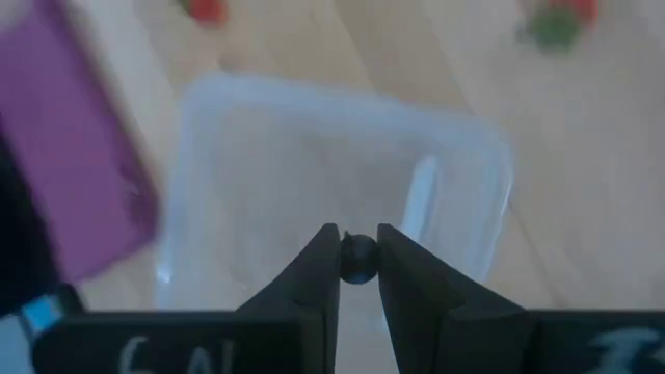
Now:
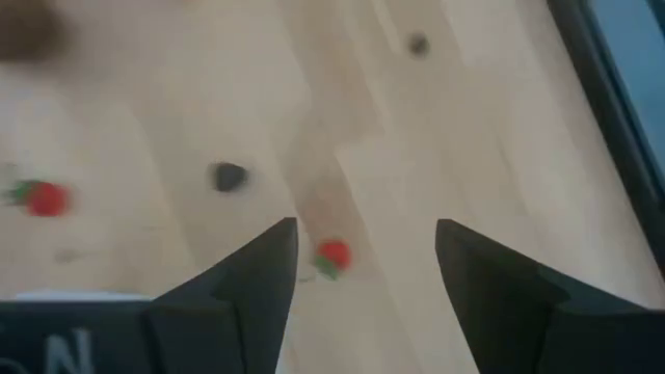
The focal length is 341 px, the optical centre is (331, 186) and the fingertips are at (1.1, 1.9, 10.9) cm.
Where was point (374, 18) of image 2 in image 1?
out of view
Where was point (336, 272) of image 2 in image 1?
[578, 29]
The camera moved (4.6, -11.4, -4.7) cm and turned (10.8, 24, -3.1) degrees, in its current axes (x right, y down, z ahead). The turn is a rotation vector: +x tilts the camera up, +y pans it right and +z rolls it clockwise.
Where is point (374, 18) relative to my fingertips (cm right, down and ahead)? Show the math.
Same point in image 1: out of view, so can't triangulate
Depth ≈ 29.5 cm
Right of the camera ≈ 3.8 cm
Down from the camera ≈ -14.7 cm
From the fingertips = (right, down, depth) - fingertips = (3.8, -14.7, 29.5) - (1.1, 1.9, 10.9) = (2.7, -16.6, 18.6) cm
Would closing now pinch that exact spot? no
